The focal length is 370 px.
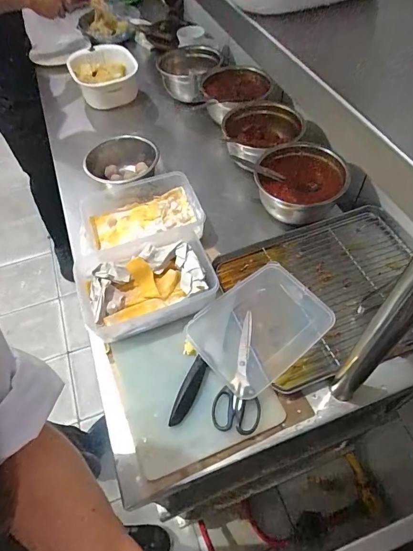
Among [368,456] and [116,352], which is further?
[368,456]

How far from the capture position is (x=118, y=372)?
2.111ft

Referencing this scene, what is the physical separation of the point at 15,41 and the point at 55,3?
0.899 feet

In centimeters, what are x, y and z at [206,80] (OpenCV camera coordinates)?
(-0.1, -55.7, 106.6)

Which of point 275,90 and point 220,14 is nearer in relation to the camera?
point 220,14

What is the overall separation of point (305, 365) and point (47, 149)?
3.167 ft

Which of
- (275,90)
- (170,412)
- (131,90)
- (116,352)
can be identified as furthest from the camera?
(131,90)

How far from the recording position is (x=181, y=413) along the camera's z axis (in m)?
0.587

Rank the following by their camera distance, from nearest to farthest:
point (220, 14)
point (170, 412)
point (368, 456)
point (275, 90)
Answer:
point (220, 14), point (170, 412), point (275, 90), point (368, 456)

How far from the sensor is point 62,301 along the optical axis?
177.5cm

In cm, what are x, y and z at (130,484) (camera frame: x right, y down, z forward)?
(-11.1, 30.6, 54.5)

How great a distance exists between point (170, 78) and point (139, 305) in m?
0.747

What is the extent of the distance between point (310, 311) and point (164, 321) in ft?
0.870

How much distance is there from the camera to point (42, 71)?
1.262m

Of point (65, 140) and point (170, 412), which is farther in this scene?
point (65, 140)

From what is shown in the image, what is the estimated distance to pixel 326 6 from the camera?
0.460 m

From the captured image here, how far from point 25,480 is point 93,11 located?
164.1 cm

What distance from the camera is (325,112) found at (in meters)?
1.028

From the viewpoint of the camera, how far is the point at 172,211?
0.842 metres

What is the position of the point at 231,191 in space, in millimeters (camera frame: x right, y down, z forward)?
(63, -209, 929)

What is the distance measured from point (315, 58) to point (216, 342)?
518 mm

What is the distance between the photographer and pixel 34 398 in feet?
1.108

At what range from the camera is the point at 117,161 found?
0.946m
